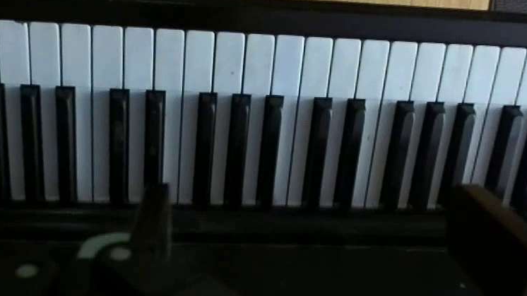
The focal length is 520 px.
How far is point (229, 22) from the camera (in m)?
0.402
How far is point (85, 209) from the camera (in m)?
0.428
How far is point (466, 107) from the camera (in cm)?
43.2
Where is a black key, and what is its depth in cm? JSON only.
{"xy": [434, 115], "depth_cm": 42.7}
